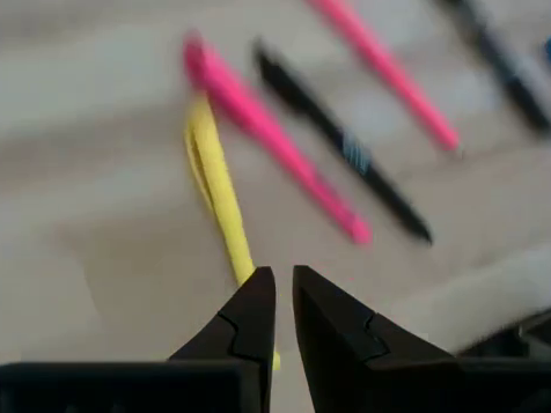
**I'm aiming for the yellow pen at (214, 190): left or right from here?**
left

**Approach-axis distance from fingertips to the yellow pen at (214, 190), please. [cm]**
approximately 8.1 centimeters

